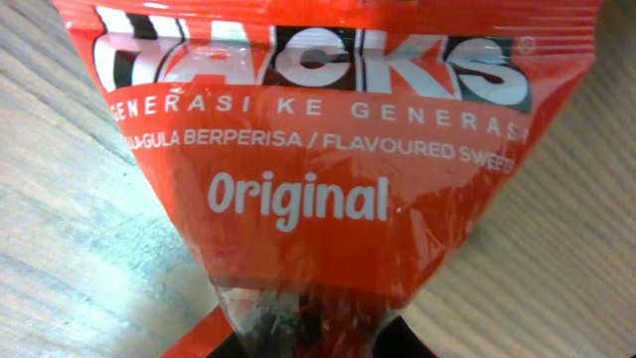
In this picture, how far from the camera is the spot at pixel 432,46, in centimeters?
9.3 cm

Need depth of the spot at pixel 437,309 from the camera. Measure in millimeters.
147 mm

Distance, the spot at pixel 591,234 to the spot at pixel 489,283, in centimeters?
4.4 cm

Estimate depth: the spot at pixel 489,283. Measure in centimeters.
14.0 cm

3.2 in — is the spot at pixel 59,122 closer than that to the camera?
Nope

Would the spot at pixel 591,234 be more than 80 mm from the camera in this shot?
Yep

